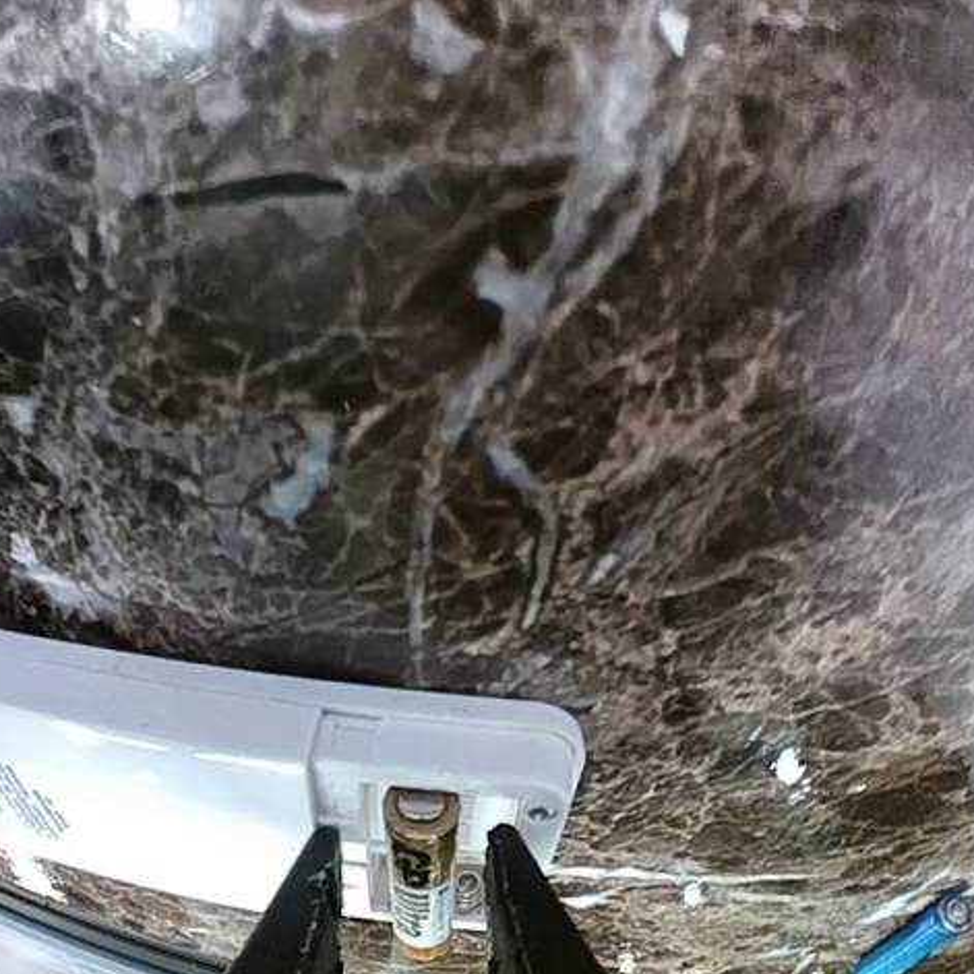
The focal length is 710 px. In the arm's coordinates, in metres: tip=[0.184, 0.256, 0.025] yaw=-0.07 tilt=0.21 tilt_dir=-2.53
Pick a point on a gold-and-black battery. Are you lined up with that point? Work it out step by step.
Gold-and-black battery: at (422, 867)
Going straight down, the gripper lands at: (413, 855)
Gap right in the picture ~ 0.002 m
Gap up in the picture ~ -0.001 m
Picture right, in the arm's axes = (cos(yaw), sin(yaw)) = (cos(-0.07), sin(-0.07)) = (0.998, -0.070)
Picture up, in the arm's axes = (-sin(yaw), cos(yaw)) = (0.070, 0.998)
Move = gap right * picture right + gap up * picture up = 0.002 * (0.998, -0.070) + (-0.001) * (0.070, 0.998) = (0.002, -0.001) m
Target = tip + move = (0.184, 0.256) + (0.002, -0.001) = (0.186, 0.255) m
Distance to move = sqrt(0.002**2 + (-0.001)**2) = 0.002 m
Lined up (within 0.02 m)? 0.002 < 0.02, so yes
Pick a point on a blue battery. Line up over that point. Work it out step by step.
Blue battery: at (912, 939)
Going straight down, the gripper lands at: (413, 855)
Gap right in the picture ~ 0.120 m
Gap up in the picture ~ -0.061 m
Picture right, in the arm's axes = (cos(yaw), sin(yaw)) = (cos(-0.07), sin(-0.07)) = (0.998, -0.070)
Picture up, in the arm's axes = (-sin(yaw), cos(yaw)) = (0.070, 0.998)
Move = gap right * picture right + gap up * picture up = 0.120 * (0.998, -0.070) + (-0.061) * (0.070, 0.998) = (0.115, -0.069) m
Target = tip + move = (0.184, 0.256) + (0.115, -0.069) = (0.299, 0.187) m
Distance to move = sqrt(0.115**2 + (-0.069)**2) = 0.134 m
Already lined up (within 0.02 m)? 0.134 >= 0.02, so no
